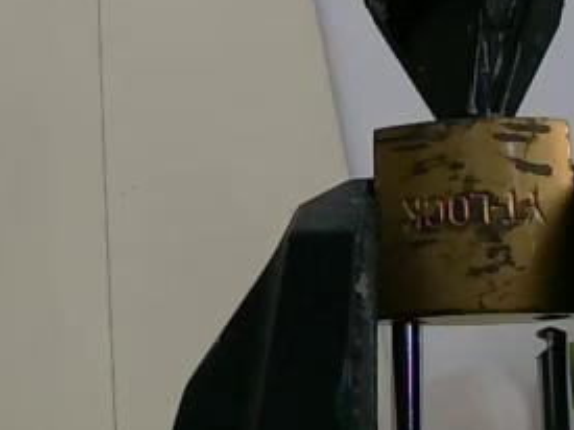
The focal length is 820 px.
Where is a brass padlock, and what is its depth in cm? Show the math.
Pixel: (474, 193)
Edges: (473, 119), (480, 317)
Size in the image = sqrt((480 - 473)**2 + (317 - 119)**2) = 198 px
Physical size ~ 2.2 cm
Distance = focal length * physical size / size in the image = 820 * 2.2 / 198 = 9.1 cm
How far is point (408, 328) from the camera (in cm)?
9.5
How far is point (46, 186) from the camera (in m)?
0.32
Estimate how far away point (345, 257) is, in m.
0.08
